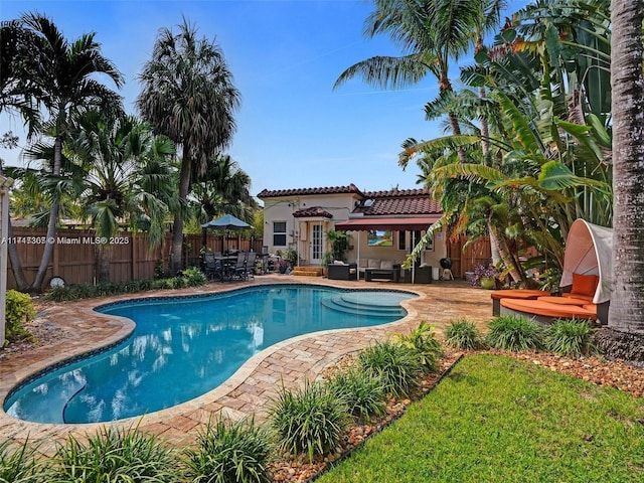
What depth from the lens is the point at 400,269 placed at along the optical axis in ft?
60.7

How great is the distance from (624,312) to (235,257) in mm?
16157

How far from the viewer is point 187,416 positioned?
438cm

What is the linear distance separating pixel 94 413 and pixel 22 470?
283 centimetres

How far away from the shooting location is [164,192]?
13945 mm

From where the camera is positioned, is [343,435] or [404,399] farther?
[404,399]

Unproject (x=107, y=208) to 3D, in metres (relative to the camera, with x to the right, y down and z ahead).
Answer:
(-7.82, -1.19, 12.12)

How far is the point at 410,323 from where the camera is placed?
30.0ft

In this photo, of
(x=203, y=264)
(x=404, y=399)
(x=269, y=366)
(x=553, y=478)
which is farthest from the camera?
(x=203, y=264)

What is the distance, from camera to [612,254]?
5996 millimetres

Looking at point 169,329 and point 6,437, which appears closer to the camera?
point 6,437

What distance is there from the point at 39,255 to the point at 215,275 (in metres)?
7.66

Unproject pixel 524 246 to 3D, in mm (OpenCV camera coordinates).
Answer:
(7196, 161, 11812)

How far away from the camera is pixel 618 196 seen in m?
5.79

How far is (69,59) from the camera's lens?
38.2 feet

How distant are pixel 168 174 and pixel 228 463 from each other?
1339 cm

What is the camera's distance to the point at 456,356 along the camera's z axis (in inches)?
248

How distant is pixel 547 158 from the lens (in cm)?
857

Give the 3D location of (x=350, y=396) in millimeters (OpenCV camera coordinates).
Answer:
(371, 2011, 4305)

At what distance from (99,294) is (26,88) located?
7570 millimetres

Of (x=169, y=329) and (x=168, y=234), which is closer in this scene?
(x=169, y=329)

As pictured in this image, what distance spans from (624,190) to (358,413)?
579cm

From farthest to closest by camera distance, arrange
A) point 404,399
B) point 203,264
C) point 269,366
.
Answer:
1. point 203,264
2. point 269,366
3. point 404,399
